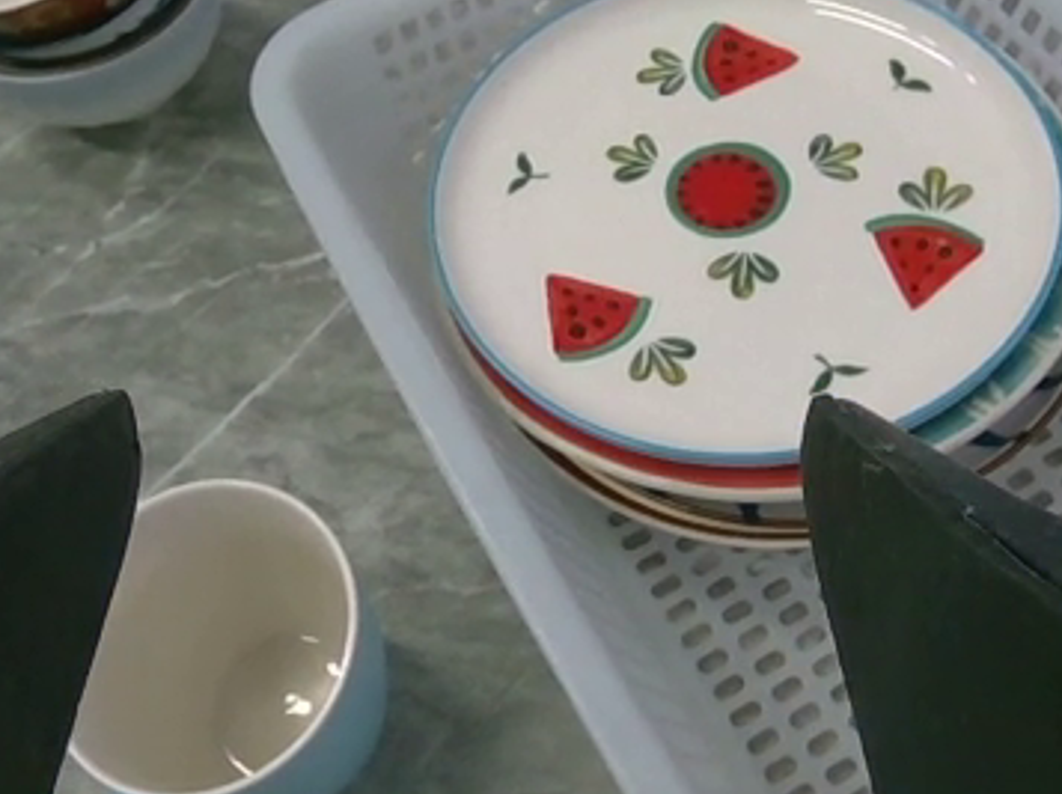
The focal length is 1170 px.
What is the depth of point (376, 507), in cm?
42.2
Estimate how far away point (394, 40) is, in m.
0.42
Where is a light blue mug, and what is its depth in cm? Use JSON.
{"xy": [233, 700], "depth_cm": 37.7}
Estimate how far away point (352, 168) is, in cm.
41.9
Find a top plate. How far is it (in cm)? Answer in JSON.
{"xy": [742, 194], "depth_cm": 39.6}
